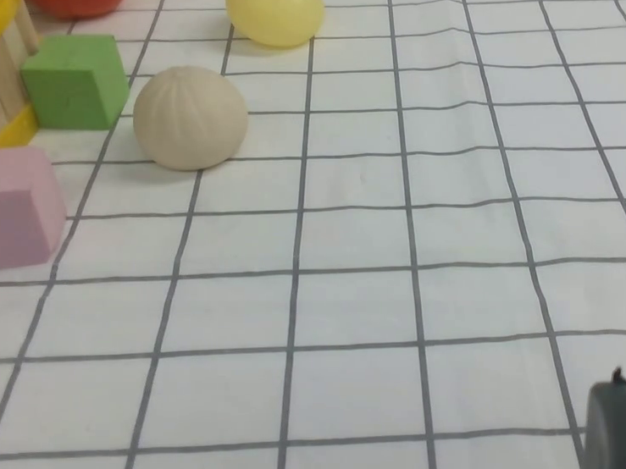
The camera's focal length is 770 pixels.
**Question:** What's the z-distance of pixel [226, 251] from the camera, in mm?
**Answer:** 325 mm

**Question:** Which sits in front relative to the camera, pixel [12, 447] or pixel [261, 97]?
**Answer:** pixel [12, 447]

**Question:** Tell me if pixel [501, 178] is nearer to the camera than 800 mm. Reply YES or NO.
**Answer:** YES

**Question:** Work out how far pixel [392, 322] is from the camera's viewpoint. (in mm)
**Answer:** 287 mm

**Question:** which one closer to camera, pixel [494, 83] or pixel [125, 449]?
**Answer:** pixel [125, 449]

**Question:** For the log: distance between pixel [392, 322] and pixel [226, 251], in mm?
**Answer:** 80 mm

